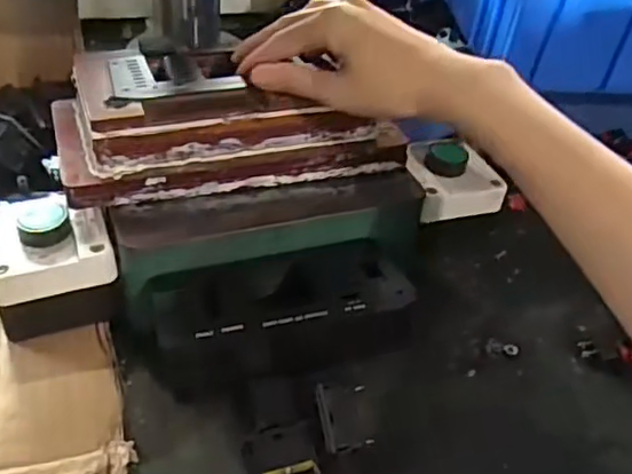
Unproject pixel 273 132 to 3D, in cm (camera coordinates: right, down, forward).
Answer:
(-2.6, -6.4, 41.9)

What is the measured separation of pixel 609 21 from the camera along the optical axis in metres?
0.45

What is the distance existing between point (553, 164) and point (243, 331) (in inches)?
6.97

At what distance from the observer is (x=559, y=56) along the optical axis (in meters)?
0.46

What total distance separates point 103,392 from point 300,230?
0.478 ft

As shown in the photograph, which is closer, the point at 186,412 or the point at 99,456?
the point at 99,456

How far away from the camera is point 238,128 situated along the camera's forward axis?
40.5cm

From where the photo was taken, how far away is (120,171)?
392 millimetres

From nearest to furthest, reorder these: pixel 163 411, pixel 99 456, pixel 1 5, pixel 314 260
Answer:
1. pixel 99 456
2. pixel 163 411
3. pixel 314 260
4. pixel 1 5

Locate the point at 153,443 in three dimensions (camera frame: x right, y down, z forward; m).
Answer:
(-0.085, 0.108, 0.358)

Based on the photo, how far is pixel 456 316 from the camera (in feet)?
1.46

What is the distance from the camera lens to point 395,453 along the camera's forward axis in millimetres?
360

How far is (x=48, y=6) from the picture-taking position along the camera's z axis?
20.39 inches

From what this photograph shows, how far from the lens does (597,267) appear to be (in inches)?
12.75

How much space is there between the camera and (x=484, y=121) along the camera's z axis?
1.144 feet

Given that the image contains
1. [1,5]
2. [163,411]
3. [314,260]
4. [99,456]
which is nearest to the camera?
[99,456]

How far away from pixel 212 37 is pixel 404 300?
0.29 meters

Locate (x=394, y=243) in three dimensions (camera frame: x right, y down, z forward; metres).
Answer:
(0.050, 0.004, 0.443)

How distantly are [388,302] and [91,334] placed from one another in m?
0.17

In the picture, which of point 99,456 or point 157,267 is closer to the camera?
point 99,456

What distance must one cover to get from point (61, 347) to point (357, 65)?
0.23 meters

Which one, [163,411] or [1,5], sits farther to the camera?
[1,5]

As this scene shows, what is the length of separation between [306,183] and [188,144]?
7.9 centimetres
